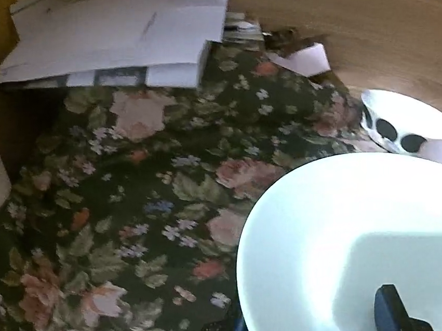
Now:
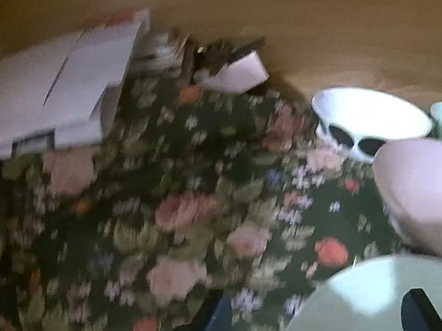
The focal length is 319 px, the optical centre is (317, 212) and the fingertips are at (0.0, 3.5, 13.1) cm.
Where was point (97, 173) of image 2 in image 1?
[165, 124]
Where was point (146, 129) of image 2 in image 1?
[222, 92]
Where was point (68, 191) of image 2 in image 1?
[131, 136]
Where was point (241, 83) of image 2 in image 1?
[307, 69]
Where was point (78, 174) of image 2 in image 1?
[145, 122]
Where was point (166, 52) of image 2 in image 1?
[249, 26]
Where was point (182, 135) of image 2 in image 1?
[253, 103]
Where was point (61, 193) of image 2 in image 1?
[124, 137]
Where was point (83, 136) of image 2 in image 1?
[177, 79]
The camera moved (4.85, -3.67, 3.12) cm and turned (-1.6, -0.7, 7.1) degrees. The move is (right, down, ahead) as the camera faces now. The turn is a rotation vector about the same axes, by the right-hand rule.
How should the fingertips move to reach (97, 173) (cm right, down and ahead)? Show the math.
Same point in image 1: (165, 124)
Lens distortion: too large to triangulate
Depth by eye ≈ 23.6 cm
Right of the camera ≈ -19.8 cm
Down from the camera ≈ -3.5 cm
Offset = (right, down, depth) − fingertips = (-19.8, -3.5, 23.6) − (0.0, 3.5, 13.1) = (-19.8, -7.0, 10.5) cm
Would the fingertips close on that exact spot? no
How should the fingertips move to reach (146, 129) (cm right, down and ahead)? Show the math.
Same point in image 1: (222, 92)
Lens distortion: too large to triangulate
Depth by eye ≈ 24.2 cm
Right of the camera ≈ -14.9 cm
Down from the camera ≈ -7.2 cm
Offset = (right, down, depth) − fingertips = (-14.9, -7.2, 24.2) − (0.0, 3.5, 13.1) = (-14.9, -10.7, 11.1) cm
Would the fingertips close on that exact spot? no
